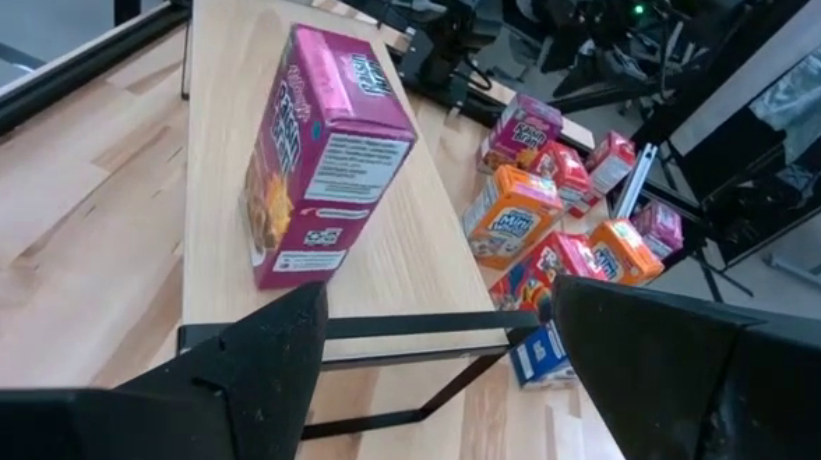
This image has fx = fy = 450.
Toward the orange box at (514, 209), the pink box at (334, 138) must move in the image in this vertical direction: down.
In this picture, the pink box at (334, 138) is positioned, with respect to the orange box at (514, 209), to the left.
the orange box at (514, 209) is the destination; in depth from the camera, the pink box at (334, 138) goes farther
